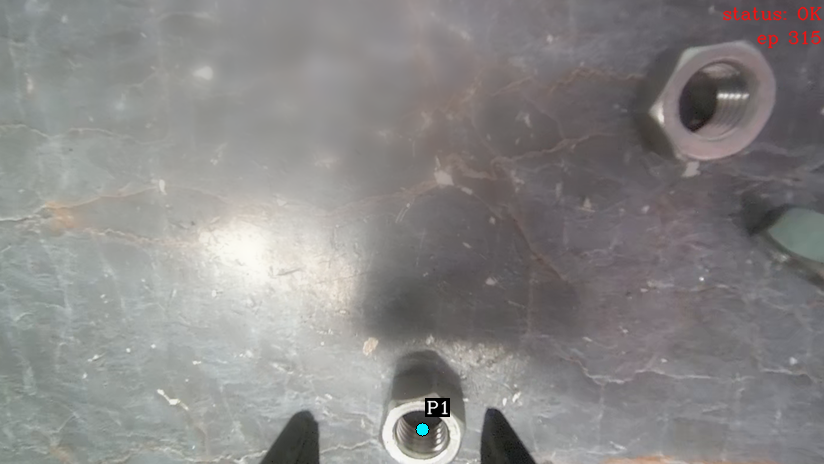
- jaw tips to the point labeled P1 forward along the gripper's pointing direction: 1.9 cm.
